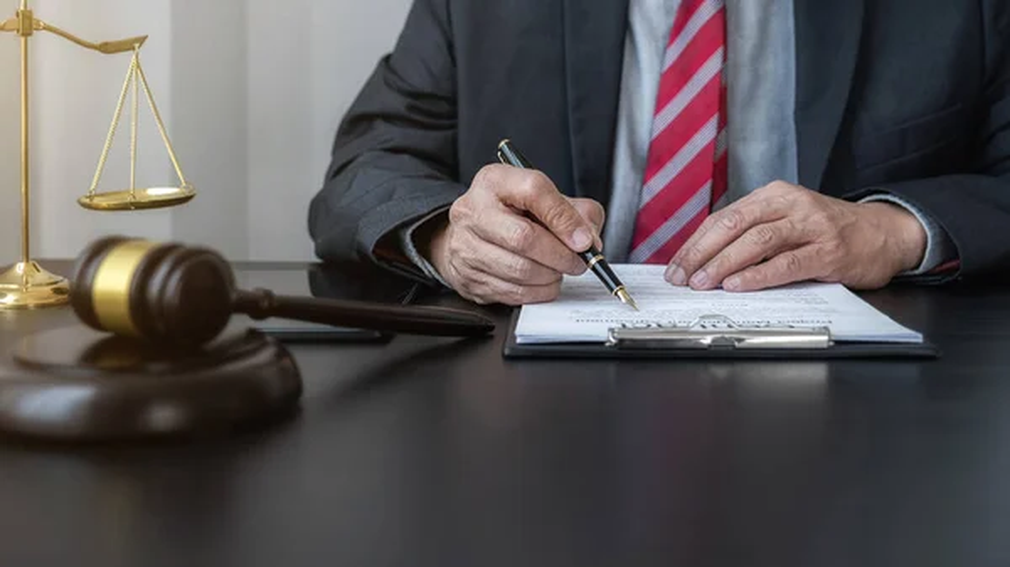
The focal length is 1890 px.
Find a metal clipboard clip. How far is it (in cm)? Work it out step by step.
Pixel: (717, 337)
Opposite edges: (608, 337), (830, 337)
Apparent size = 830 - 608 = 222 px
Actual size ≈ 11.3 cm
Depth = focal length * actual size / apparent size = 1890 * 11.3 / 222 = 96.2 cm
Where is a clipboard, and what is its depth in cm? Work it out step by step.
Pixel: (714, 344)
Opposite edges: (505, 344), (936, 347)
Apparent size = sqrt((936 - 505)^2 + (347 - 344)^2) = 431 px
Actual size ≈ 21.8 cm
Depth = focal length * actual size / apparent size = 1890 * 21.8 / 431 = 95.6 cm
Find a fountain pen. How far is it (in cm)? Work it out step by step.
Pixel: (588, 254)
Opposite edges: (502, 140), (635, 310)
Apparent size = sqrt((635 - 502)^2 + (310 - 140)^2) = 216 px
Actual size ≈ 12.4 cm
Depth = focal length * actual size / apparent size = 1890 * 12.4 / 216 = 108.5 cm
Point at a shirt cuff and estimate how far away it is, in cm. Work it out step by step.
Pixel: (933, 236)
Opposite edges: (887, 194), (946, 263)
Apparent size = sqrt((946 - 887)^2 + (263 - 194)^2) = 91 px
Actual size ≈ 6.0 cm
Depth = focal length * actual size / apparent size = 1890 * 6.0 / 91 = 124.6 cm
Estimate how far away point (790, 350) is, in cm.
95.1
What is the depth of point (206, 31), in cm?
165.9
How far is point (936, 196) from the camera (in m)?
1.254
